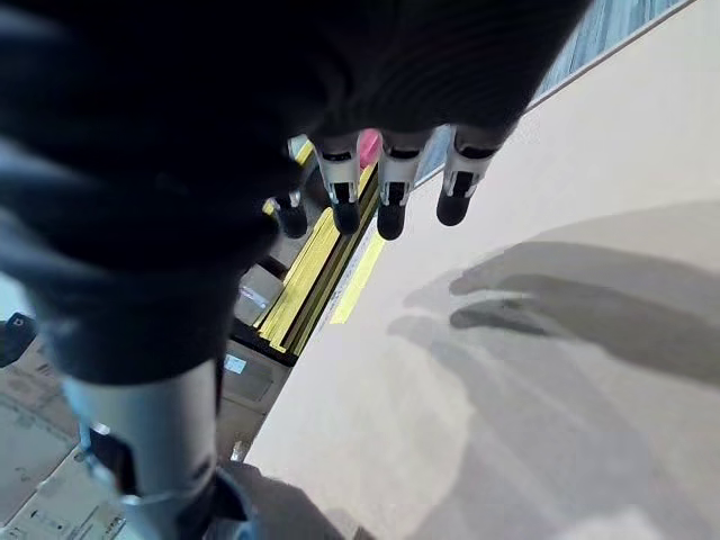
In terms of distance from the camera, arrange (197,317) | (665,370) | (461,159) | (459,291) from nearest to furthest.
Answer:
(197,317) → (665,370) → (461,159) → (459,291)

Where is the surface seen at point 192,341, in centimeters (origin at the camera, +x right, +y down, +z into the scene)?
(-2.7, 1.0, 6.4)

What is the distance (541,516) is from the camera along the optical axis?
88 millimetres

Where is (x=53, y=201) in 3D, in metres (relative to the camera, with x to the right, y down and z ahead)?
(-0.040, -0.012, 0.049)

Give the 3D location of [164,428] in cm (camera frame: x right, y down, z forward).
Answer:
(-3.4, 2.7, 6.7)

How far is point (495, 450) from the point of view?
109 mm

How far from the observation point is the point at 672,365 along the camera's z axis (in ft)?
0.28

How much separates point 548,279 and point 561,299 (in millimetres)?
12

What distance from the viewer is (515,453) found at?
10.3 centimetres

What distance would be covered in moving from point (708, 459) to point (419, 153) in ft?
0.34

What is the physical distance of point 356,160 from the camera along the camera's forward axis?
0.452 feet

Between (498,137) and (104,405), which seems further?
(498,137)

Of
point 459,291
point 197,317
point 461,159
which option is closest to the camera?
point 197,317

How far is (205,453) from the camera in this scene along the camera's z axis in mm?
78

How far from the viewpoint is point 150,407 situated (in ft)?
0.21

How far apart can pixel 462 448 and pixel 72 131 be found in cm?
12.9

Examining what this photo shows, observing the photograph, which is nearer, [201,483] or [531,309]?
[201,483]

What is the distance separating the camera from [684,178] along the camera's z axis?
0.12 m

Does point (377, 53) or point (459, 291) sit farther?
point (459, 291)

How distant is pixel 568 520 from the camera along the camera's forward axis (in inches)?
3.24

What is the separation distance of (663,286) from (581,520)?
0.219 ft

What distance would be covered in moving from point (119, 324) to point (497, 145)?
4.07 inches

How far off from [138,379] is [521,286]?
0.14m
